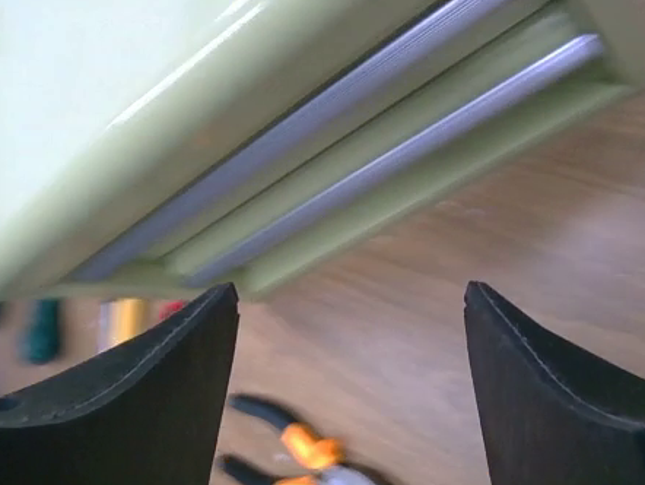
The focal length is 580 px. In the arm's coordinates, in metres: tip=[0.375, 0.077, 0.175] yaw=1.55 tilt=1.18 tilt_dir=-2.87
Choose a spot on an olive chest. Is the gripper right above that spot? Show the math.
Olive chest: at (196, 27)
Going straight down, the gripper lands at: (552, 317)
Error right in the image ≈ -0.036 m
Error up in the image ≈ 0.078 m
Image right, in the arm's axes = (cos(yaw), sin(yaw)) = (cos(1.55), sin(1.55)) = (0.021, 1.000)
Image up, in the arm's axes = (-sin(yaw), cos(yaw)) = (-1.000, 0.021)
Move = error right × image right + error up × image up = -0.036 × (0.021, 1.000) + 0.078 × (-1.000, 0.021) = (-0.079, -0.034) m
Target = tip + move = (0.375, 0.077) + (-0.079, -0.034) = (0.296, 0.043) m
Distance to move = √((-0.079)² + (-0.034)²) = 0.086 m
Lined up (within 0.02 m)? 0.086 ≥ 0.02, so no
